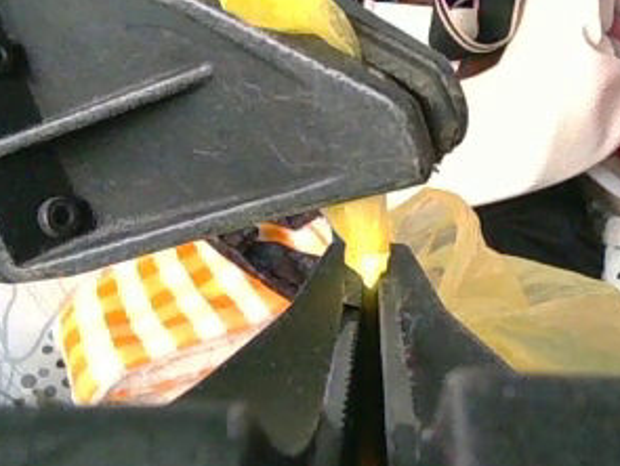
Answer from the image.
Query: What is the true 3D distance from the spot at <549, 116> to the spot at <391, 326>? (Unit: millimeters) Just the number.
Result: 511
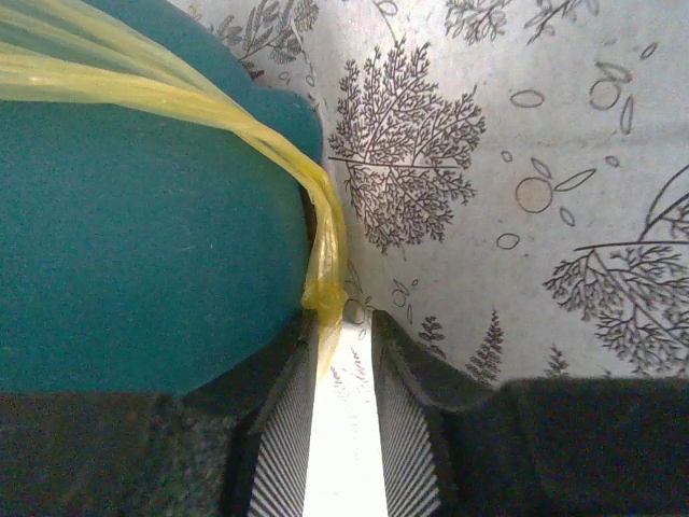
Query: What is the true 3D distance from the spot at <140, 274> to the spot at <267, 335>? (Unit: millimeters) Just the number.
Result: 47
